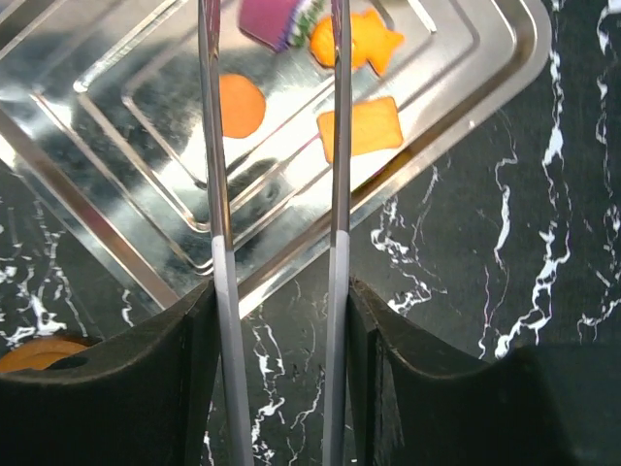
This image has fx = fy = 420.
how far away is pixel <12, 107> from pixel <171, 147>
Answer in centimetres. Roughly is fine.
11
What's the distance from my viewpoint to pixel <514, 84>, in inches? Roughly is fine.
12
